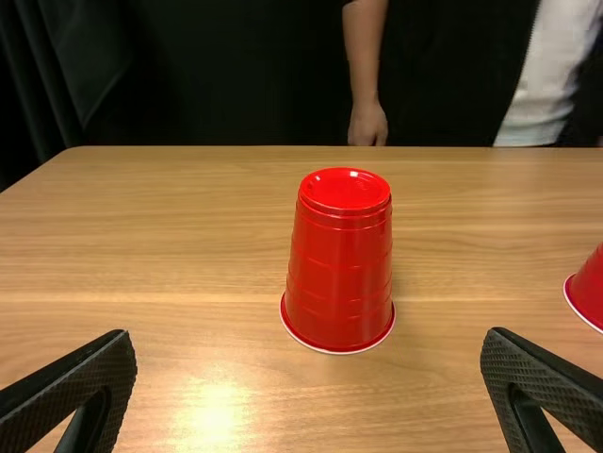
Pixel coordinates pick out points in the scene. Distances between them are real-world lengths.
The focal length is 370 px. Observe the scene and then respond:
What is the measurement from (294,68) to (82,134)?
1.299 ft

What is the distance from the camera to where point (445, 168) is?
540 mm

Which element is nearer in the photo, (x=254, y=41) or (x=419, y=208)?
(x=419, y=208)

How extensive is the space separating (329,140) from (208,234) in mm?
326

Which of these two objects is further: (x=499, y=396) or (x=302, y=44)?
(x=302, y=44)

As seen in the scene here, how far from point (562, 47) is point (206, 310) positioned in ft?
2.112

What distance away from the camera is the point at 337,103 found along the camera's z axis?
611 mm

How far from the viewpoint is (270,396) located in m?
0.241

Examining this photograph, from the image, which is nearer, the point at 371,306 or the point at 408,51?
the point at 371,306

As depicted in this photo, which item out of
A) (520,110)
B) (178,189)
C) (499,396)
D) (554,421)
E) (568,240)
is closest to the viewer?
(499,396)

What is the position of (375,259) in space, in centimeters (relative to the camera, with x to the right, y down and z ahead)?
(4.7, 2.3, 24.5)

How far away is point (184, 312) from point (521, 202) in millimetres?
414

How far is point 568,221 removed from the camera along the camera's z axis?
42.2 cm

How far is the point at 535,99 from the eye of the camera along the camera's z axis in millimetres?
596

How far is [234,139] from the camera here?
2.126ft

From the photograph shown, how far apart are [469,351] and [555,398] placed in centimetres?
23.4

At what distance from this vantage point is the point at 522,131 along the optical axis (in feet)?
2.048

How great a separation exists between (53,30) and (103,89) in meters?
0.103

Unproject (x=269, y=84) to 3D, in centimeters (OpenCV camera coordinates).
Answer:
(-5.7, -22.9, 60.0)

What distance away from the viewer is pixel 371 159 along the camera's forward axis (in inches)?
22.28

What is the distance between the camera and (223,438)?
0.219 metres

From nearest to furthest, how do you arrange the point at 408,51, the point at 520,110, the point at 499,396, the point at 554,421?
the point at 499,396 < the point at 554,421 < the point at 408,51 < the point at 520,110

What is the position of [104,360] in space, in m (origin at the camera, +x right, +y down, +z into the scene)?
(-0.039, 0.026, 0.071)
